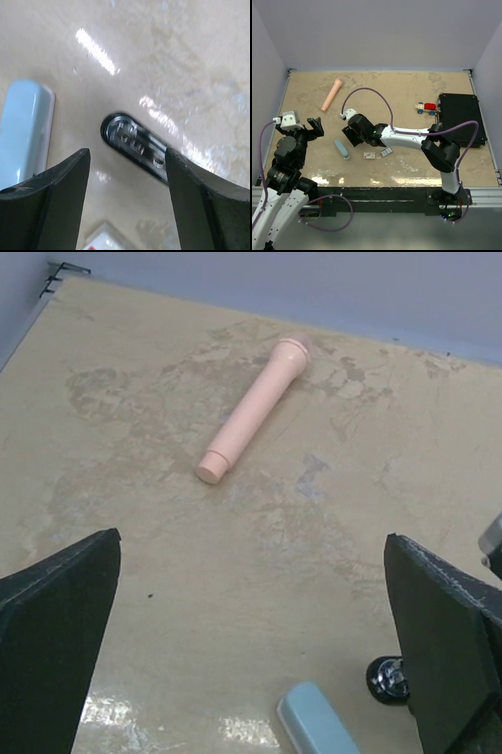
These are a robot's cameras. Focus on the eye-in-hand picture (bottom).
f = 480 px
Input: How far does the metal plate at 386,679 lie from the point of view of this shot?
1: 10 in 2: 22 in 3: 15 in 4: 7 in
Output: 3
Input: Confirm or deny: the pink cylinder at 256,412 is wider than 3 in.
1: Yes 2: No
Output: 2
